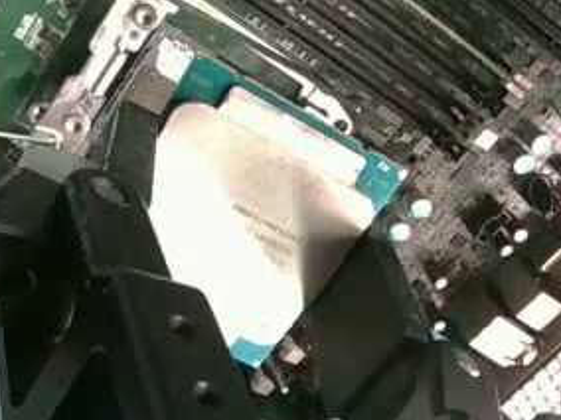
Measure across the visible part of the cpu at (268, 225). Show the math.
Actual span ≈ 4.2 cm
Opposite edges: (156, 140), (330, 273)
Span in the image = sqrt((330 - 156)^2 + (273 - 140)^2) = 219 px
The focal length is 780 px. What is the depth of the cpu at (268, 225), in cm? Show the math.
Depth = focal length * actual span / span in the image = 780 * 4.2 / 219 = 15.0 cm
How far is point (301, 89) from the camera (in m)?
0.283
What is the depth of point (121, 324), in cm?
8.4
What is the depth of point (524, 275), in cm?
31.1
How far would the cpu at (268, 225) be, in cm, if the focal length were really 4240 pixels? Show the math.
Depth = focal length * actual span / span in the image = 4240 * 4.2 / 219 = 81.3 cm
